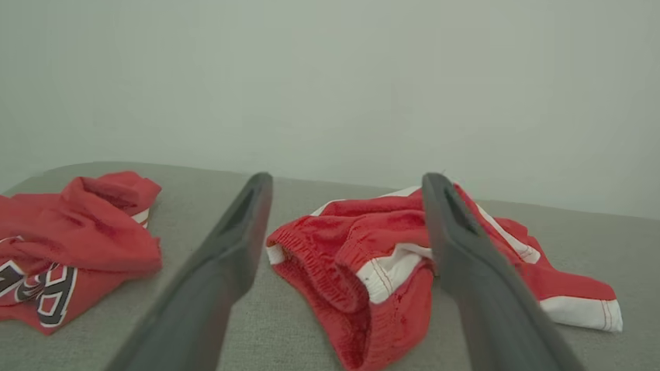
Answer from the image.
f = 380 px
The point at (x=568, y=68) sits 62.0 cm from the camera.
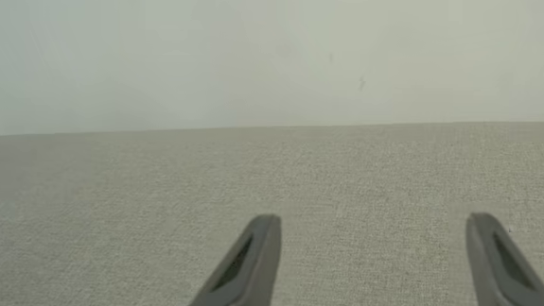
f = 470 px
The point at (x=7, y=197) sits 43.4 cm from the camera.
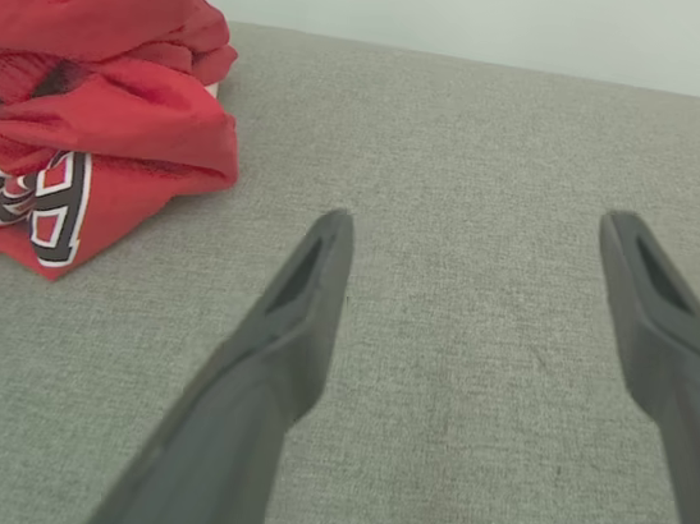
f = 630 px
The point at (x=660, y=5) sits 51.4 cm from the camera.
